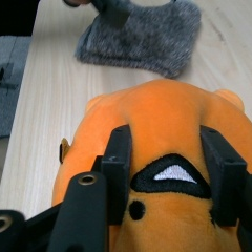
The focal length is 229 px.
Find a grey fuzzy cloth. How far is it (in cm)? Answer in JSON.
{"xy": [149, 36], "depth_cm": 26.1}
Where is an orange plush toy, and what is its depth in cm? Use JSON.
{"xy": [170, 130], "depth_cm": 8.6}
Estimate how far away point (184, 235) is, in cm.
6.5
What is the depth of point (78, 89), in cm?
26.2
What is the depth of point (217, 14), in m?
0.350
